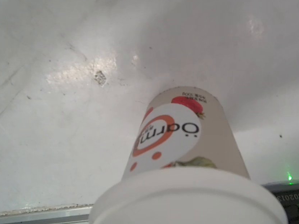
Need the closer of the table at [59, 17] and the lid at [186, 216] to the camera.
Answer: The lid
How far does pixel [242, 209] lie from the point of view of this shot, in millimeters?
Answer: 64 millimeters
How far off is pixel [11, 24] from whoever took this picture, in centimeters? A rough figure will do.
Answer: 12 centimeters
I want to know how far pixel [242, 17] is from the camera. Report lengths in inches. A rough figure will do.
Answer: 4 inches
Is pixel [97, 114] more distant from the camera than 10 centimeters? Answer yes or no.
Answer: Yes
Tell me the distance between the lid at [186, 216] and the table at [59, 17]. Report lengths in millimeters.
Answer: 97 millimeters
